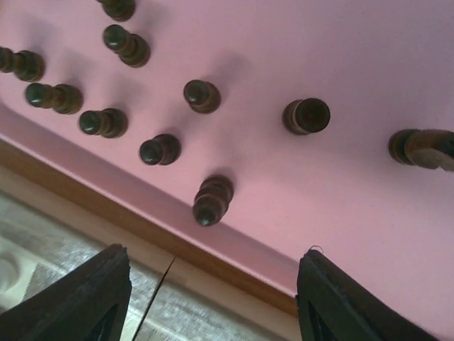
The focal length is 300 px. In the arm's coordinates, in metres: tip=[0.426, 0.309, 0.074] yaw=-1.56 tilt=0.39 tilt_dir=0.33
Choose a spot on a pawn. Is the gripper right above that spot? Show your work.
Pawn: at (26, 63)
Going straight down, the gripper lands at: (231, 217)
Offset right in the picture ≈ -0.101 m
Offset up in the picture ≈ 0.076 m
Picture right, in the arm's axes = (cos(yaw), sin(yaw)) = (cos(-1.56), sin(-1.56)) = (0.011, -1.000)
Picture up, in the arm's axes = (-sin(yaw), cos(yaw)) = (1.000, 0.011)
Move = offset right × picture right + offset up × picture up = -0.101 × (0.011, -1.000) + 0.076 × (1.000, 0.011) = (0.075, 0.102) m
Target = tip + move = (0.426, 0.309) + (0.075, 0.102) = (0.501, 0.411) m
Distance to move = √(0.075² + 0.102²) = 0.127 m
Lined up (within 0.02 m)? 0.127 ≥ 0.02, so no
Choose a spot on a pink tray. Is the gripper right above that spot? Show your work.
Pink tray: at (366, 44)
Going straight down, the gripper lands at: (231, 217)
Offset right in the picture ≈ 0.061 m
Offset up in the picture ≈ 0.082 m
Picture right, in the arm's axes = (cos(yaw), sin(yaw)) = (cos(-1.56), sin(-1.56)) = (0.011, -1.000)
Picture up, in the arm's axes = (-sin(yaw), cos(yaw)) = (1.000, 0.011)
Move = offset right × picture right + offset up × picture up = 0.061 × (0.011, -1.000) + 0.082 × (1.000, 0.011) = (0.083, -0.060) m
Target = tip + move = (0.426, 0.309) + (0.083, -0.060) = (0.509, 0.249) m
Distance to move = √(0.083² + (-0.060)²) = 0.102 m
Lined up (within 0.02 m)? 0.102 ≥ 0.02, so no
